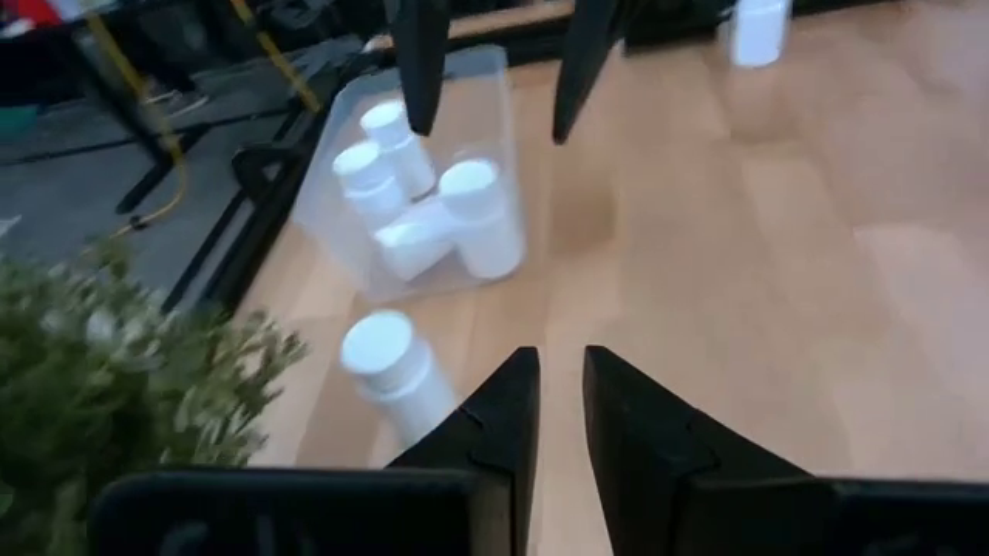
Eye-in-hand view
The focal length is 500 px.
### If a waterline drawn on the image rose steadily from its bottom edge, which of the white bottle located at column 387, row 355 or the cap located at column 472, row 193 would it reach first?
the white bottle

### Turn the image upside down: which of the white bottle located at column 387, row 355 or the cap located at column 472, row 193 would now appear lower?
the cap

